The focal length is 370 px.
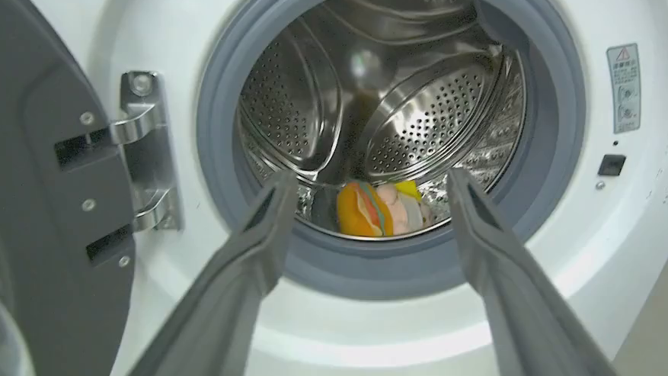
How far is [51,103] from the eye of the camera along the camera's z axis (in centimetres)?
22.6

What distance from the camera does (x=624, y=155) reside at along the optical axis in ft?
1.049

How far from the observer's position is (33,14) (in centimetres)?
20.8

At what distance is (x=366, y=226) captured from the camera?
53.9cm

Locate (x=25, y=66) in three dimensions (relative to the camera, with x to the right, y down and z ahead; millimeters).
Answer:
(-166, -65, 209)

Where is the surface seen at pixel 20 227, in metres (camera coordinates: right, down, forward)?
(-0.180, 0.022, 0.231)

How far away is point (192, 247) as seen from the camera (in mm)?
372

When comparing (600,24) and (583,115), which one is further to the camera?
(583,115)

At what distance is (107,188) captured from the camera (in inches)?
10.71

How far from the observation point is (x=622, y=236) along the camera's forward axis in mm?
346

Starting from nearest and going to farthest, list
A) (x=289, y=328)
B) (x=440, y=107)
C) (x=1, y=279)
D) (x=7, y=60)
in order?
(x=7, y=60)
(x=1, y=279)
(x=289, y=328)
(x=440, y=107)

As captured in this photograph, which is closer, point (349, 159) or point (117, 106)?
point (117, 106)

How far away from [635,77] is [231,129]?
349 millimetres

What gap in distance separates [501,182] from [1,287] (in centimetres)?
41.1

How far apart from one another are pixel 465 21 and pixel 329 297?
0.508 meters

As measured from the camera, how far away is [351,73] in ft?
2.172

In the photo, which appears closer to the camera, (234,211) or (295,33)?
(234,211)

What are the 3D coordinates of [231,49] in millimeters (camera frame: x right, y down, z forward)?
(-77, -104, 281)

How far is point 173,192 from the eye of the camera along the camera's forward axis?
33.9cm

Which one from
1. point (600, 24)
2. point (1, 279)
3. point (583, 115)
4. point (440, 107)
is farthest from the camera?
point (440, 107)

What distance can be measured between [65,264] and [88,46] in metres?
0.147

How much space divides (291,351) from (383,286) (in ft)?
0.408

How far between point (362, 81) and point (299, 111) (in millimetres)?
131
